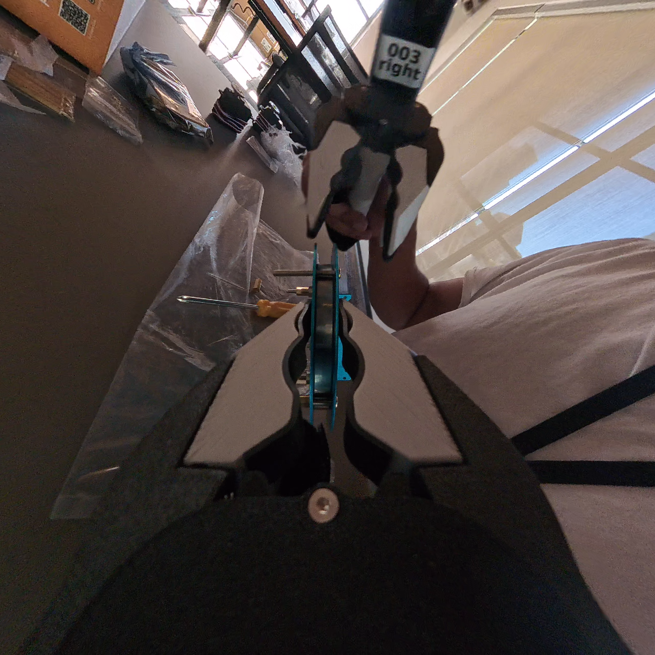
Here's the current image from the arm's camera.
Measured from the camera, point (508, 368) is 27.0 cm away.
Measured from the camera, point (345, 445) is 8.0 cm away.
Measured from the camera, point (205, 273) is 23.7 cm away.
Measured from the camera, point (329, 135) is 19.1 cm away.
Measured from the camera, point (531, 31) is 300.6 cm away.
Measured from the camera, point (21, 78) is 18.9 cm away.
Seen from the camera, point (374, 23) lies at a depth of 415.2 cm.
